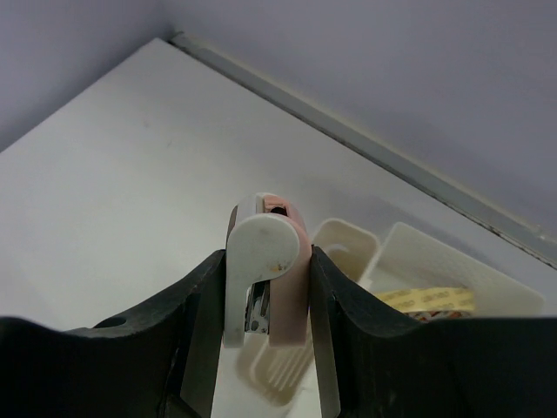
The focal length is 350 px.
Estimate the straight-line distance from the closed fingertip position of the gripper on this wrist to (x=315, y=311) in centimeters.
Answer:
4.7

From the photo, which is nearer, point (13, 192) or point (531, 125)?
point (531, 125)

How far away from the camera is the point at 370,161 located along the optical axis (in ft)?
1.399

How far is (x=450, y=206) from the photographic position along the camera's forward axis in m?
0.401

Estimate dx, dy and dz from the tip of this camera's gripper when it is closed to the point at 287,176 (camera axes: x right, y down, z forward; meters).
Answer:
(0.014, -0.062, 0.271)

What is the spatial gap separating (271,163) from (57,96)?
351mm

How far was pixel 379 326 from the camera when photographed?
0.227ft

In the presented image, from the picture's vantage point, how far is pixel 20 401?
0.113 feet

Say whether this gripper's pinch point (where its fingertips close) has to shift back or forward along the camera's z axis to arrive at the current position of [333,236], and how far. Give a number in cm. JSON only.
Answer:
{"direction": "forward", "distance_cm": 9.6}

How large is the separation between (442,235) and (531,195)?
0.323ft

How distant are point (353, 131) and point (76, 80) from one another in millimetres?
424

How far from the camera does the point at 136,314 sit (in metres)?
0.080

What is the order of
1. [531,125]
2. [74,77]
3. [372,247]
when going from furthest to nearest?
1. [74,77]
2. [531,125]
3. [372,247]

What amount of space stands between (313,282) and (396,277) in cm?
25.0

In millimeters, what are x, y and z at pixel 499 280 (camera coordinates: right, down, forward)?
(166, 52, 257)

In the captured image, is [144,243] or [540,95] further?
[144,243]

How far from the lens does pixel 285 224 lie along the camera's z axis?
124 millimetres

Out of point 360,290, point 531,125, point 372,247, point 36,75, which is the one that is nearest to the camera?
point 360,290

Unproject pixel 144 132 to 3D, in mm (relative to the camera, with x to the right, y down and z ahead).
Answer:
(-183, -107, 463)

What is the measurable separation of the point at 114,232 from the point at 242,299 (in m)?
0.321

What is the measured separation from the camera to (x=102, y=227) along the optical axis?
0.399 m

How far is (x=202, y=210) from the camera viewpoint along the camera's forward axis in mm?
404

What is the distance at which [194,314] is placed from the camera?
0.280 feet

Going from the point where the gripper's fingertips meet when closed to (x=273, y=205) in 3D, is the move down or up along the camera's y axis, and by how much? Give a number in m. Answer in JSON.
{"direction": "up", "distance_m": 0.022}

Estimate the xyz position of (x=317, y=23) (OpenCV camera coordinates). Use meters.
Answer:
(0.041, -0.206, 0.374)

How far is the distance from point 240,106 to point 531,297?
390 millimetres

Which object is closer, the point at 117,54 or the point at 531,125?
the point at 531,125
